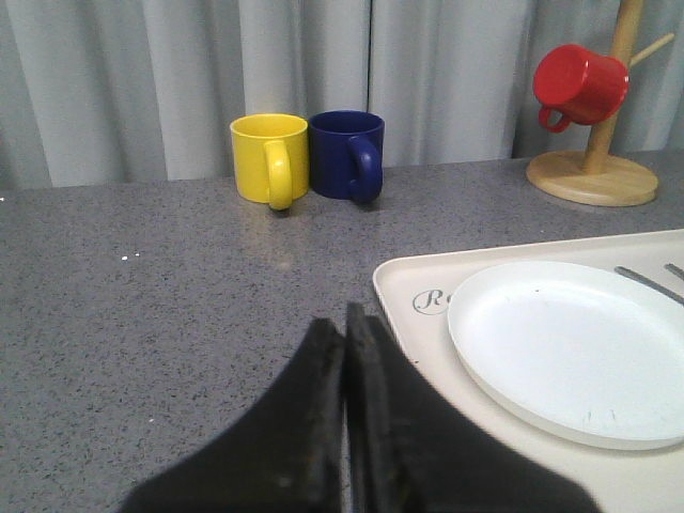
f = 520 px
**how wide the yellow mug near (269, 141) is?**
8.4 centimeters

**Estimate how far from the lens the yellow mug near (269, 141) is.**
56.2 centimeters

**Looking at this photo, what's the depth of the blue mug near (345, 138)?**
57.1 centimeters

